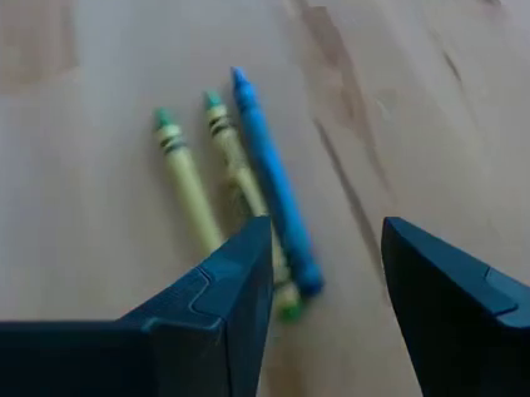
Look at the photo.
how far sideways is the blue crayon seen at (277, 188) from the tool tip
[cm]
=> 1.8 cm to the left, approximately.
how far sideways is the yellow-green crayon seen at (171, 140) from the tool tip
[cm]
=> 5.9 cm to the left, approximately.
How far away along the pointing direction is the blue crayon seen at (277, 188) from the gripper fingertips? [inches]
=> Estimated 1.3 in.
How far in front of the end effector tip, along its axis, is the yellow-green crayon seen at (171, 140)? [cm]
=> 5.4 cm ahead.
